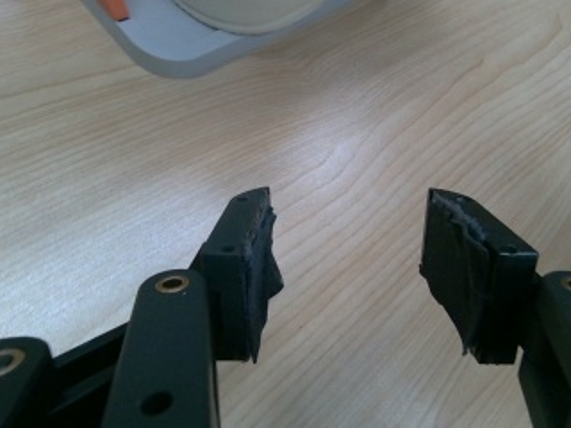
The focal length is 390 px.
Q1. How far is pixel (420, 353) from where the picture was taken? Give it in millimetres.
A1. about 174 millimeters

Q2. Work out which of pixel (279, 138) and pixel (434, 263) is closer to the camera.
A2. pixel (434, 263)

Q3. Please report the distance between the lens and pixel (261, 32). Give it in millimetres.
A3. about 192 millimeters

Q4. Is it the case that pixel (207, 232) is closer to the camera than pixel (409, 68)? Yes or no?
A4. yes

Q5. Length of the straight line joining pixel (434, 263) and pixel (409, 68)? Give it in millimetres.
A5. about 184 millimeters

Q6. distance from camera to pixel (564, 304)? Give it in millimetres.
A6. about 60 millimeters

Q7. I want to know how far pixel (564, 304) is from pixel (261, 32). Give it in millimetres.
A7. about 178 millimeters

